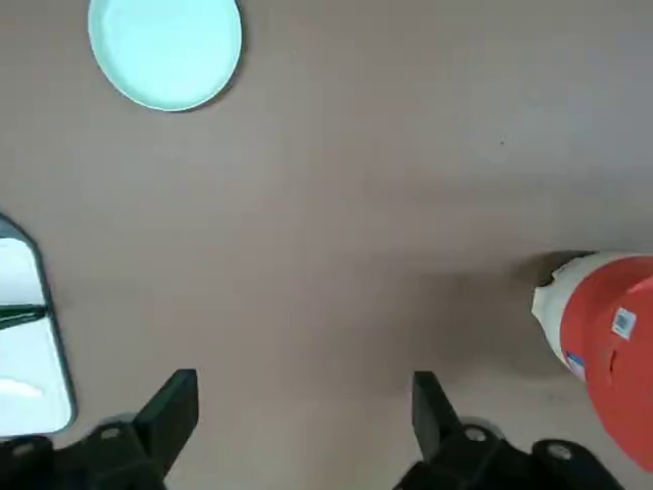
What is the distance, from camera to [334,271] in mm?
568

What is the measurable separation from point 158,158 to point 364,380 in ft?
1.431

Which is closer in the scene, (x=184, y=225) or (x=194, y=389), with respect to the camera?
(x=194, y=389)

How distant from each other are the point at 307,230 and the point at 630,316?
0.383m

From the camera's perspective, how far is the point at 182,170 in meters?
0.539

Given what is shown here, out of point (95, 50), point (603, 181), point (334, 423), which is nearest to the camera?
point (95, 50)

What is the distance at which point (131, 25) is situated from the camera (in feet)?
1.639

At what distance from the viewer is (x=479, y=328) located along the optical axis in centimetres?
58.7

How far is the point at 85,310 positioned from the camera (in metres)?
0.579

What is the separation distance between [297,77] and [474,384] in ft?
1.690

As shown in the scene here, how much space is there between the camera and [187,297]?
57.5cm

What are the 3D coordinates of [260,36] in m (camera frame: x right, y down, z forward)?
(-0.087, -0.276, 0.506)

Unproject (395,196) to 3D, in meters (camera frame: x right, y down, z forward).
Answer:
(0.093, -0.075, 0.548)

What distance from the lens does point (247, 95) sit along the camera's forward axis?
52.0 centimetres

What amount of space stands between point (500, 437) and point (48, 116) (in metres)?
0.637

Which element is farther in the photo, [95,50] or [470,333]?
[470,333]

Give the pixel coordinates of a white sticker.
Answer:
(623, 323)

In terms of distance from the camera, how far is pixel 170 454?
118mm
